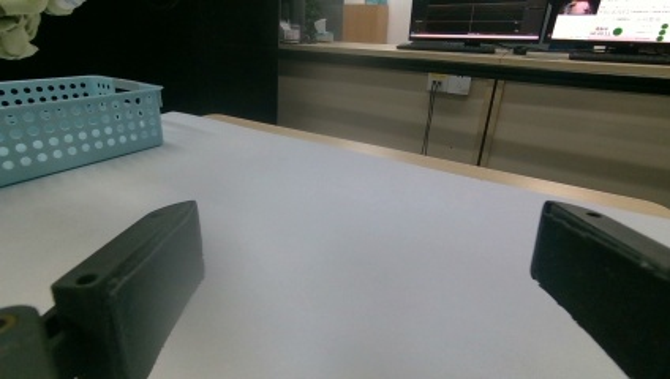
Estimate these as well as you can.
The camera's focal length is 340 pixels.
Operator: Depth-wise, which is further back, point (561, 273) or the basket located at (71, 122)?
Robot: The basket located at (71, 122).
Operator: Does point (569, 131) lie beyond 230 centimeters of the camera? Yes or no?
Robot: No.
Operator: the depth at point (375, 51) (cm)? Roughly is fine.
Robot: Around 143 centimeters.
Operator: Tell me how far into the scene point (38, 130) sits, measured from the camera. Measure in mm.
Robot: Around 377 millimeters.
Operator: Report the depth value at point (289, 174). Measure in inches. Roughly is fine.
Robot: Around 16 inches.
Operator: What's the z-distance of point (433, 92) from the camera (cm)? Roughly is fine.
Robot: Around 143 centimeters.
